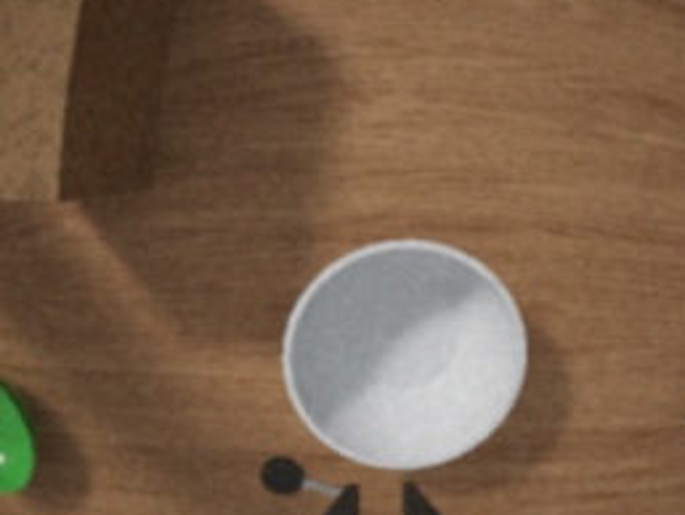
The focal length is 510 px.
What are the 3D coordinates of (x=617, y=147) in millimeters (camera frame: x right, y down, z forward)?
(145, -64, 243)

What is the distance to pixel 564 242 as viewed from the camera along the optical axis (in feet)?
0.83

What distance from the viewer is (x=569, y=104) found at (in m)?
0.24

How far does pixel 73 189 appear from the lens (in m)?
0.18

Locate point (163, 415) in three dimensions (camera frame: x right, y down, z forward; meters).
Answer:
(-0.108, 0.090, 0.280)

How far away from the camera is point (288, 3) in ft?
0.79

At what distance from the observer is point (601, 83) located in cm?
23.8

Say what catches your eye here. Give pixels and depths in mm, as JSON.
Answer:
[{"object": "box", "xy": [67, 43], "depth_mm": 159}, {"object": "bowl", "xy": [404, 354], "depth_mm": 263}, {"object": "key", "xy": [290, 479], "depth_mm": 280}]

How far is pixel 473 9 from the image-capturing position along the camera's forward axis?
0.24 metres

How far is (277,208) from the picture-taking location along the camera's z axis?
25.8 cm

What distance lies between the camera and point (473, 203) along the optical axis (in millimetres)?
253
